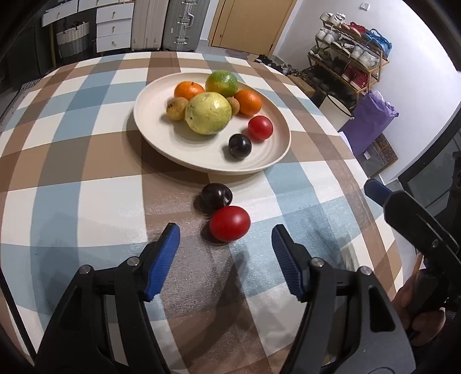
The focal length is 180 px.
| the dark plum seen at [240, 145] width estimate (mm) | 31 |
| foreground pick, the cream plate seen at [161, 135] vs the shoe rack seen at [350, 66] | cream plate |
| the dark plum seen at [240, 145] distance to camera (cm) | 20.8 |
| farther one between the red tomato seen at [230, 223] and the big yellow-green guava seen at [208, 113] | big yellow-green guava |
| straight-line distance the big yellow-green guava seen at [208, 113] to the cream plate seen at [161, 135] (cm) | 6.9 |
